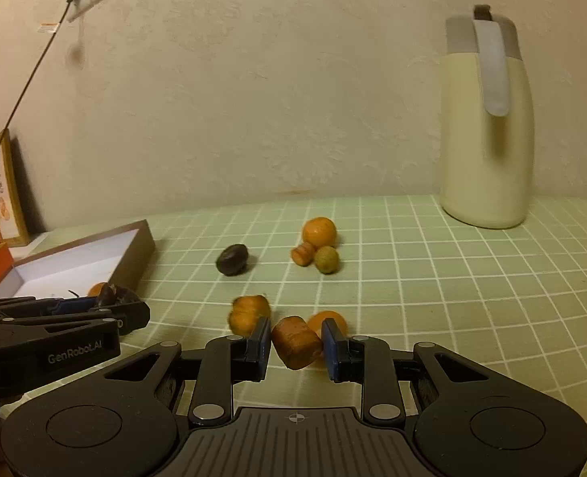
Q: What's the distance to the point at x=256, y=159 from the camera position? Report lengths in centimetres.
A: Looks like 48.3 centimetres.
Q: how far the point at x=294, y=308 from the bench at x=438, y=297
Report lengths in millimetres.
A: The distance is about 129 millimetres.
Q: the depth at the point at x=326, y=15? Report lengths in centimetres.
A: Its depth is about 34.8 centimetres.
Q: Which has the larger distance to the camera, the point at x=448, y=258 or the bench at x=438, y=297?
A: The point at x=448, y=258.
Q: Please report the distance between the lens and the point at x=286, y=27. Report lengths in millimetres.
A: The depth is 368 millimetres.
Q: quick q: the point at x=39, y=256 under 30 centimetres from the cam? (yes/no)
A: no
